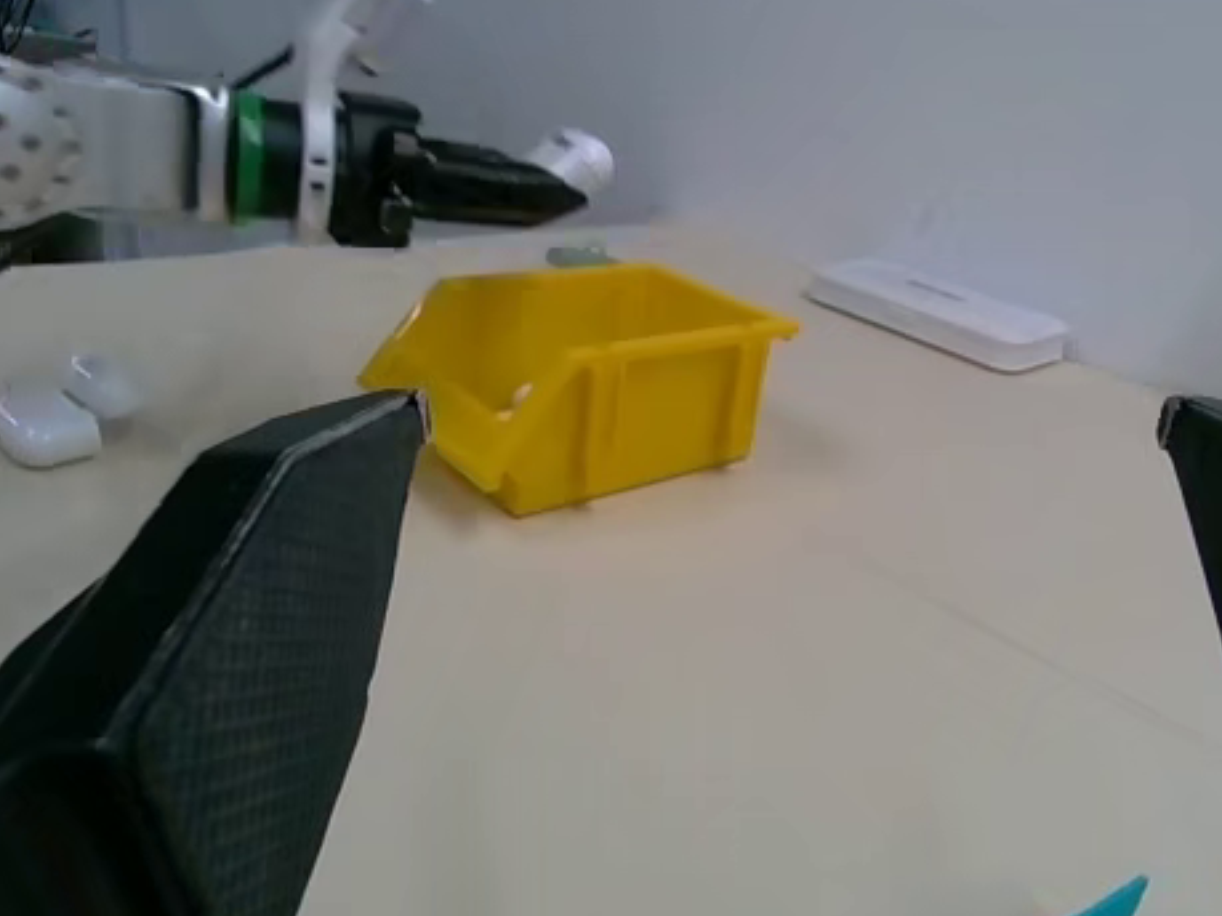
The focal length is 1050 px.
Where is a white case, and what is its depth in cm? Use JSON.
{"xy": [991, 334], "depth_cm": 76.8}
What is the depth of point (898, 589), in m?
0.43
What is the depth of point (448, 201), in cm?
44.1
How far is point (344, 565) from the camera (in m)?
0.08
